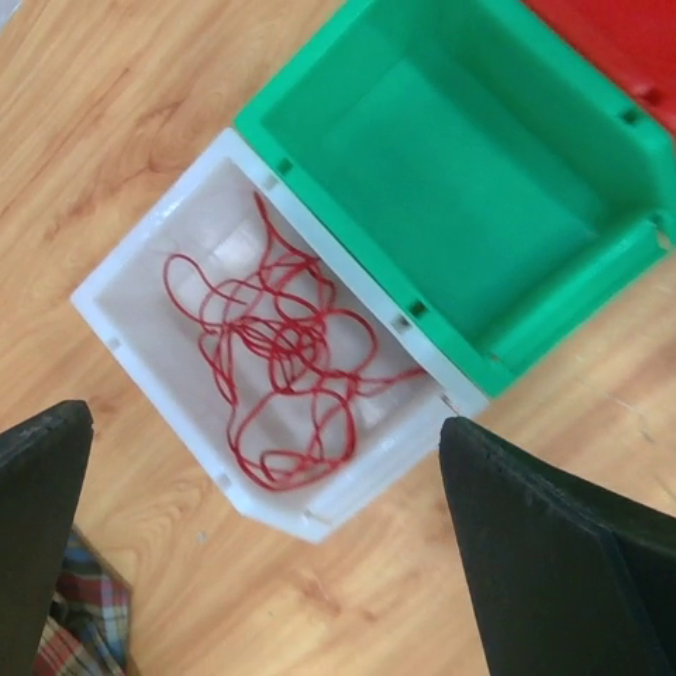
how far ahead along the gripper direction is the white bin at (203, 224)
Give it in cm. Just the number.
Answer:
17.9
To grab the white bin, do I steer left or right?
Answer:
left
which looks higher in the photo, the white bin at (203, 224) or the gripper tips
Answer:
the white bin at (203, 224)
